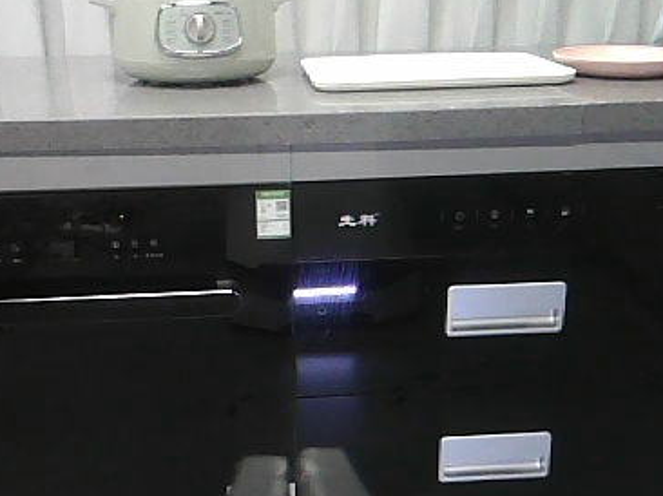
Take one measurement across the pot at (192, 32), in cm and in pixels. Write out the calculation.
True span ≈ 23.4 cm
Endpoints: (113, 32), (274, 32)
Apparent span = 274 - 113 = 161 px
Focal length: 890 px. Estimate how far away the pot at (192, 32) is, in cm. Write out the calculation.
Distance = focal length * true span / apparent span = 890 * 23.4 / 161 = 129.4 cm
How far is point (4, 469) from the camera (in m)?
1.254
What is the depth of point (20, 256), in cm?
115.0
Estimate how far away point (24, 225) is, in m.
1.137
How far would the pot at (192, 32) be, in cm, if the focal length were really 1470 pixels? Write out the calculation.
Distance = focal length * true span / apparent span = 1470 * 23.4 / 161 = 213.7 cm
